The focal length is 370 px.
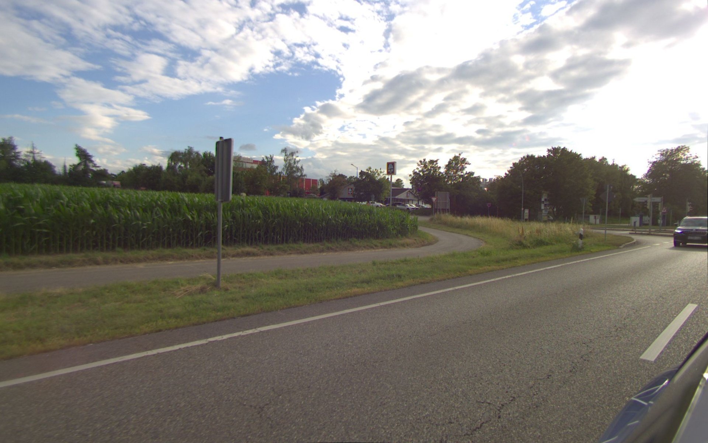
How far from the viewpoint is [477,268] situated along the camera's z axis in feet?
33.7

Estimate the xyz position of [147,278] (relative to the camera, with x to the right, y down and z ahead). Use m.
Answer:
(-5.01, 1.46, 9.10)

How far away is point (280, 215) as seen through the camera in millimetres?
16051

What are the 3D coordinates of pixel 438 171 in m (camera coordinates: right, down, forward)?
(17.88, -8.73, 73.10)

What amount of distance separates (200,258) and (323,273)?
4946 millimetres

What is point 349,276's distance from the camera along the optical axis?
8.89 metres

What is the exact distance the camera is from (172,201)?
13578 millimetres

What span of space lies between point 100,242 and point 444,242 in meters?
17.5

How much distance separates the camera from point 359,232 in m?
19.1

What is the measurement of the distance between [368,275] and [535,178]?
200 ft

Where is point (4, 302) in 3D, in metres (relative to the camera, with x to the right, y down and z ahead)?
(-6.21, 1.47, 6.60)

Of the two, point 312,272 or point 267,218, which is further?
point 267,218

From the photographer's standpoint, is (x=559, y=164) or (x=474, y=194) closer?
(x=559, y=164)

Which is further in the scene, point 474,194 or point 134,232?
point 474,194

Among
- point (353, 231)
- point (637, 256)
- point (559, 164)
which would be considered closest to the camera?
point (637, 256)

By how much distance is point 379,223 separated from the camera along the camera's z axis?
20.1 metres

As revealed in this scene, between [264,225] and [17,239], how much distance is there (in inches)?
303

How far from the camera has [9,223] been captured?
33.9ft

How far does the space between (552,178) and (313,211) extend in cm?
5633

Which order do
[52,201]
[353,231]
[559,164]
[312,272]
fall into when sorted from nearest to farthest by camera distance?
[312,272], [52,201], [353,231], [559,164]

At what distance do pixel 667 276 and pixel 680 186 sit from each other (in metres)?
94.4

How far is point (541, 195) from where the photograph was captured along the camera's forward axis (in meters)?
59.9

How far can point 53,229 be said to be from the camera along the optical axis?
10.9 metres
